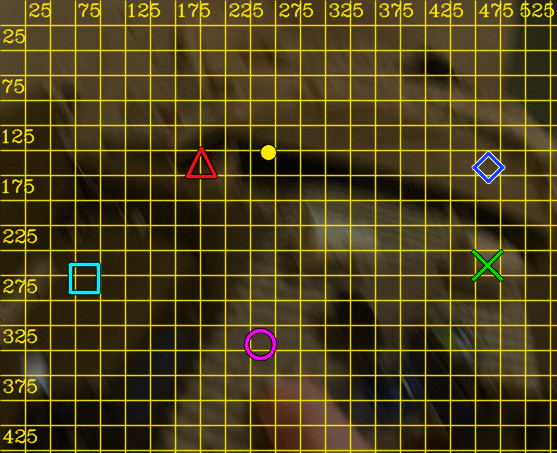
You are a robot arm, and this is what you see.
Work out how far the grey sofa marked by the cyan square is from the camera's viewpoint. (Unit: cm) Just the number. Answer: 53.6
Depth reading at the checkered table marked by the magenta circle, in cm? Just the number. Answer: 24.5
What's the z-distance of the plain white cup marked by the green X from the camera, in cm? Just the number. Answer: 26.0
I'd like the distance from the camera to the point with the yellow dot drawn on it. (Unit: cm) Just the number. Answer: 163.0
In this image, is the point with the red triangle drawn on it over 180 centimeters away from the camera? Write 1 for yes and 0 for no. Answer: 0
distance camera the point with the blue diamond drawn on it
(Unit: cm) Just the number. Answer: 92.6
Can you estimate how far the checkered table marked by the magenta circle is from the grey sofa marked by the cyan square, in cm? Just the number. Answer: 54.8
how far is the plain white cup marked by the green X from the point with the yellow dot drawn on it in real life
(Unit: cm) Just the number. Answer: 149.3
